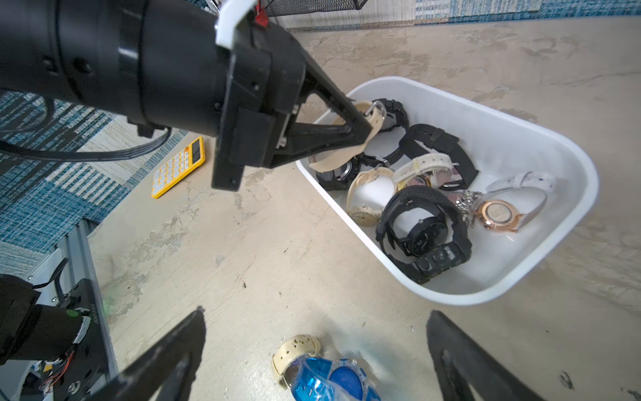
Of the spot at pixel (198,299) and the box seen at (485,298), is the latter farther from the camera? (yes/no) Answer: no
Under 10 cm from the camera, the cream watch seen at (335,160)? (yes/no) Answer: no
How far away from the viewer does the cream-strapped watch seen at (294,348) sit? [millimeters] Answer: approx. 186 mm
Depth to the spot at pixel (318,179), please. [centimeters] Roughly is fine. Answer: approx. 27 cm
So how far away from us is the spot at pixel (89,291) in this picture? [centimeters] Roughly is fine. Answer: approx. 40 cm
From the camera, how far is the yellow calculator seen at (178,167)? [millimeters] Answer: approx. 482 mm
